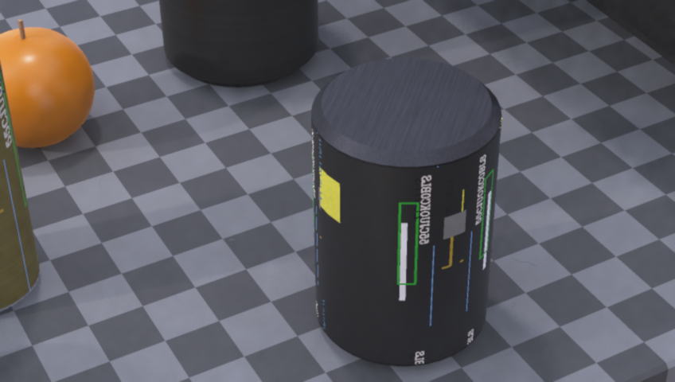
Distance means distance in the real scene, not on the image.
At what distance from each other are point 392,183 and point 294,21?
0.789 feet

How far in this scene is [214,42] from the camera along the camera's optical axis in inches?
27.59

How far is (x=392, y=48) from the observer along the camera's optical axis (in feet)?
2.475

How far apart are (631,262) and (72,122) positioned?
28.2 cm

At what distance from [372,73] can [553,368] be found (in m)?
0.144

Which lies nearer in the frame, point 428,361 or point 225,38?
point 428,361

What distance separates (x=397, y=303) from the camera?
0.523 m

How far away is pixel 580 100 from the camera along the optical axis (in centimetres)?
70.9

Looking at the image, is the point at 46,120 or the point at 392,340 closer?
the point at 392,340

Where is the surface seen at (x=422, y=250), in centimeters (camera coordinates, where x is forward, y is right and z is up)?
(50.7, 3.3, -2.3)

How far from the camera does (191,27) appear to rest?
2.300 ft

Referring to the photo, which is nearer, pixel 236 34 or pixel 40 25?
pixel 236 34

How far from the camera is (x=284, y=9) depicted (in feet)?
2.290

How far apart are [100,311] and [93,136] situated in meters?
0.137

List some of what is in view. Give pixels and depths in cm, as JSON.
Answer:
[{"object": "can", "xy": [403, 208], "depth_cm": 49.5}]

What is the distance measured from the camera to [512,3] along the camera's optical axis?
79.5 cm

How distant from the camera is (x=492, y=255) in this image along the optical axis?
23.89 inches

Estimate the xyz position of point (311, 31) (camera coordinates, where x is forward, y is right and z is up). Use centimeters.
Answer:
(72.6, -1.4, 8.8)
